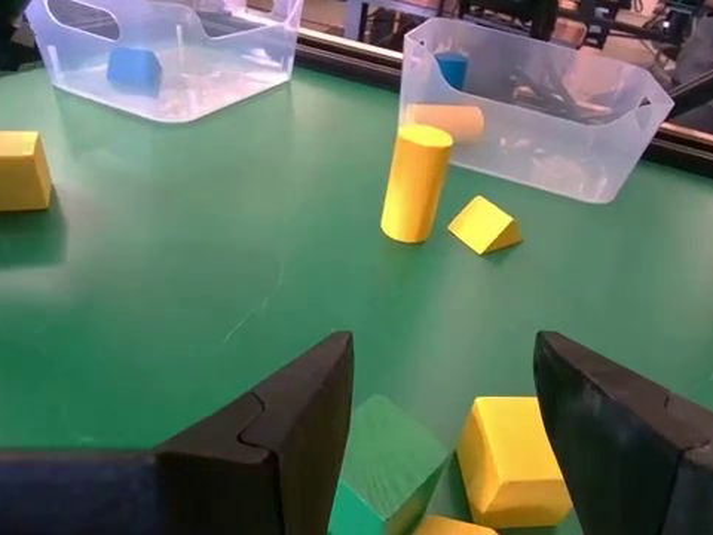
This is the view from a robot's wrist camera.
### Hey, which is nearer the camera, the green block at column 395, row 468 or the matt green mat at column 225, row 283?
The green block.

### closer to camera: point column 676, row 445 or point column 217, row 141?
Point column 676, row 445.

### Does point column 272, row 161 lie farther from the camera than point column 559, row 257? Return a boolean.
True

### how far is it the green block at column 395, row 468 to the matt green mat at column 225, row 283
About 135 mm.

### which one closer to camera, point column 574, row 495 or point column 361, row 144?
Point column 574, row 495.

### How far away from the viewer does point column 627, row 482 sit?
About 67 mm.

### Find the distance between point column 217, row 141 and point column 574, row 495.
About 330 mm.

